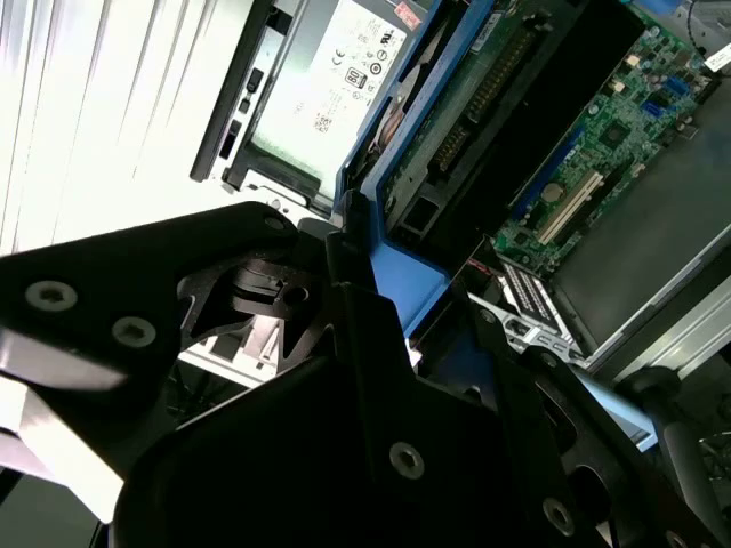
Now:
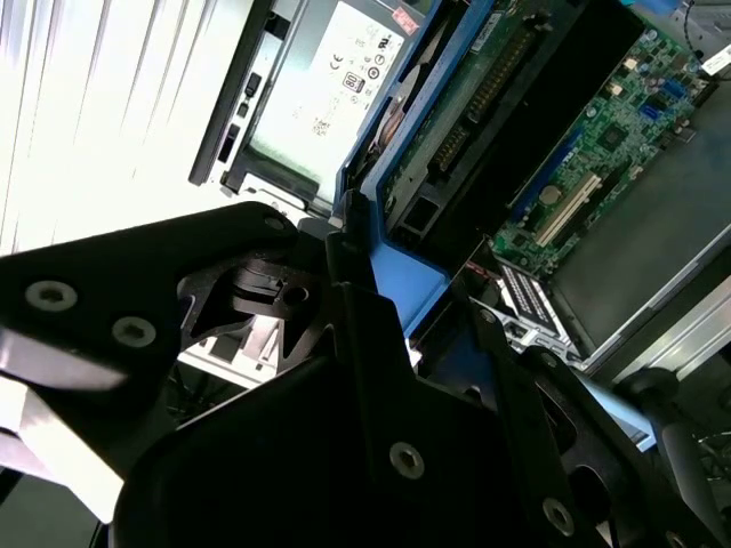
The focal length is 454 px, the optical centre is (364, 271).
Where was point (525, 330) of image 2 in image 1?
[528, 328]
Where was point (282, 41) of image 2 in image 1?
[284, 36]
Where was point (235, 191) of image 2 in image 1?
[237, 187]
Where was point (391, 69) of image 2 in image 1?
[393, 64]
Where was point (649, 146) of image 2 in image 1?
[651, 144]
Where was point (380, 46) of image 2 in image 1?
[383, 41]
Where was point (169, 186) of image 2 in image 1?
[170, 184]
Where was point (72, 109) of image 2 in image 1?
[72, 106]
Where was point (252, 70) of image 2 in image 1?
[254, 65]
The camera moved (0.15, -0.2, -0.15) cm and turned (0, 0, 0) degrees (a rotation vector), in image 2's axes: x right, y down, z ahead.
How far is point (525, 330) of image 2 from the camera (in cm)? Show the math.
Match in image 1: (528, 328)
Lens distortion: small
With the camera's turn undone = (528, 328) rotated by (0, 0, 0) degrees = (528, 328)
Disparity in x = 528 - 525 = 3 px, too small to triangulate
Depth ≈ 34.6 cm
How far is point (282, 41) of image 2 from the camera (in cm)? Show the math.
Match in image 1: (284, 36)
Lens distortion: small
With the camera's turn undone = (284, 36) rotated by (0, 0, 0) degrees = (284, 36)
Disparity in y = 36 - 41 = -5 px, too small to triangulate
Depth ≈ 25.4 cm
